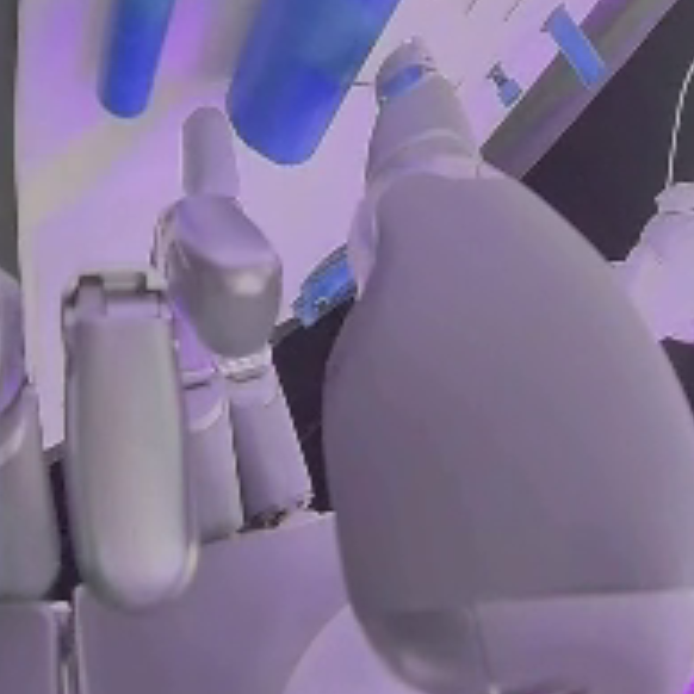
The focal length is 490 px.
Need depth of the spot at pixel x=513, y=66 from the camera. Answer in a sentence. The depth is 28.8 centimeters.
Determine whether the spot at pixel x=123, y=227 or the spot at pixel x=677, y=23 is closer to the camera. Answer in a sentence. The spot at pixel x=123, y=227 is closest.
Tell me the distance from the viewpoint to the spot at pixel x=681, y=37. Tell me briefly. Depth: 57.8 centimeters.
